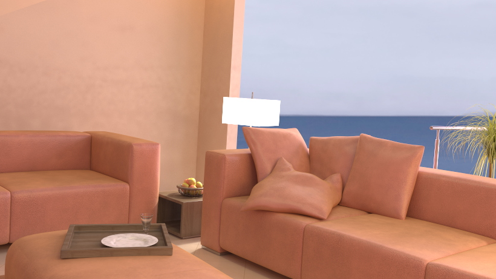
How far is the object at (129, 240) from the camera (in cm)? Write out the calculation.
Opposite edges: (101, 241), (157, 239)
Actual size: about 25.0 cm
Size in pixels = sqrt((157 - 101)^2 + (241 - 239)^2) = 56 px
Focal length: about 540 px
Depth = focal length * actual size / size in pixels = 540 * 25.0 / 56 = 241.1 cm
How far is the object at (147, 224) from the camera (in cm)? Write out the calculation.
Opposite edges: (151, 214), (145, 233)
Actual size: about 9.5 cm
Size in pixels = sqrt((151 - 145)^2 + (233 - 214)^2) = 20 px
Depth = focal length * actual size / size in pixels = 540 * 9.5 / 20 = 256.5 cm
